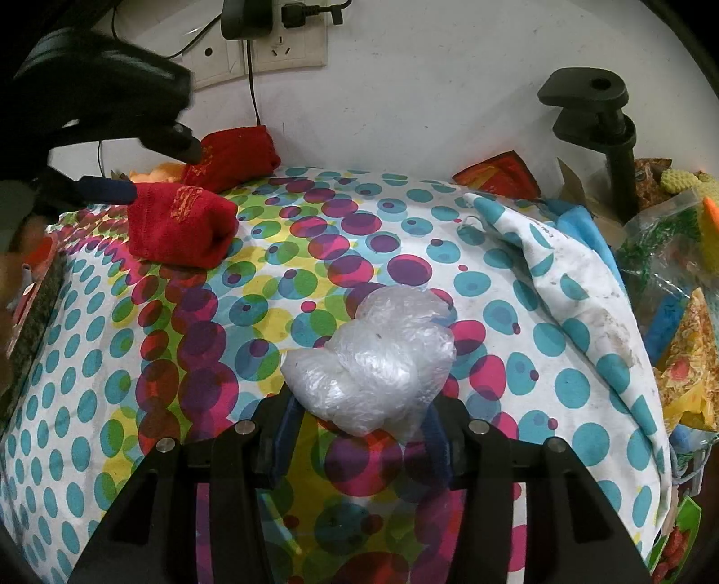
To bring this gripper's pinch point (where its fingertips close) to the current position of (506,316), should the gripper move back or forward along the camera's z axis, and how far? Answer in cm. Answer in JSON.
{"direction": "forward", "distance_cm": 2.2}

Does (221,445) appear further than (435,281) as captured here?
No

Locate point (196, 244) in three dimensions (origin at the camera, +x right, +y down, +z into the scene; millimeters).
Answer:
(-110, -42, 163)

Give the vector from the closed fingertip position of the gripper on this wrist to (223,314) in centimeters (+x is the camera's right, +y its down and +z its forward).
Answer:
(-8.3, -3.1, 2.5)

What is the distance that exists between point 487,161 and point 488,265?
4.93 inches

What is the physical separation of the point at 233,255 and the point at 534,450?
0.688ft

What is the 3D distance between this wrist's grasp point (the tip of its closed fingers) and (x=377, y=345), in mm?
37

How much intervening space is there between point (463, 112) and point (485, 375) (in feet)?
0.75

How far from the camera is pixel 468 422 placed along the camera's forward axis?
79 millimetres

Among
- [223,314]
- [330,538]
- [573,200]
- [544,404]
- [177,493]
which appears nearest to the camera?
[177,493]

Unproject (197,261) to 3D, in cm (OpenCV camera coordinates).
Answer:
(-11.3, -3.1, 17.1)

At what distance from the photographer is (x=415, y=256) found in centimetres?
18.3

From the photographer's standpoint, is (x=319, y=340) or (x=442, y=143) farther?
(x=442, y=143)

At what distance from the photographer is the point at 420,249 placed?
188mm

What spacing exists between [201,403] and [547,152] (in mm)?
350

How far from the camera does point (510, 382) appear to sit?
0.410 feet

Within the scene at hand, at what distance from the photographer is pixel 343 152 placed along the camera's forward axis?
25.8 cm

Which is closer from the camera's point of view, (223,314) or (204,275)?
(223,314)

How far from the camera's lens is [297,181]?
0.840 feet

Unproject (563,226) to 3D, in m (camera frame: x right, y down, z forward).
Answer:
(0.173, -0.066, 0.179)

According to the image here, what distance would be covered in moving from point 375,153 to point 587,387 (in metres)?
0.27

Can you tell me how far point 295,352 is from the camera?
104mm

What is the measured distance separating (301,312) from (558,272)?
6.20 inches

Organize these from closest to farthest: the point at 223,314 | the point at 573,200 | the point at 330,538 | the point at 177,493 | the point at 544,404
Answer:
the point at 177,493
the point at 330,538
the point at 544,404
the point at 223,314
the point at 573,200

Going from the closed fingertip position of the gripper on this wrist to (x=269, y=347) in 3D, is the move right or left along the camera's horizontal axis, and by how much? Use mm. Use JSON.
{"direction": "left", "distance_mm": 48}

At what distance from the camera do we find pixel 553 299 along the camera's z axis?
136 millimetres

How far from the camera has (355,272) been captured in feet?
0.57
